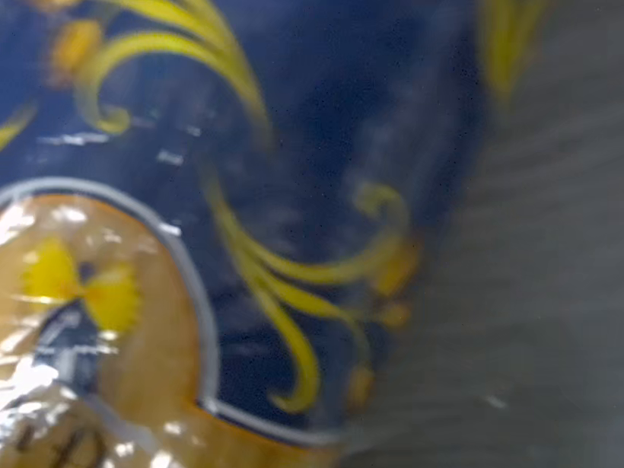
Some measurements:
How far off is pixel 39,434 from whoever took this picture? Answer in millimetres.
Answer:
about 68 millimetres
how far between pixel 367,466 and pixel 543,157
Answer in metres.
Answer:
about 0.052 metres
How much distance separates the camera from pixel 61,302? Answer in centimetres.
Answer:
about 6.6 centimetres
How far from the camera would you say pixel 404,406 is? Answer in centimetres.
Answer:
about 9.1 centimetres
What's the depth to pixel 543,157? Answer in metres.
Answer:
about 0.083 metres
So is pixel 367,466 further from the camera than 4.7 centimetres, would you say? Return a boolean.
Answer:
true
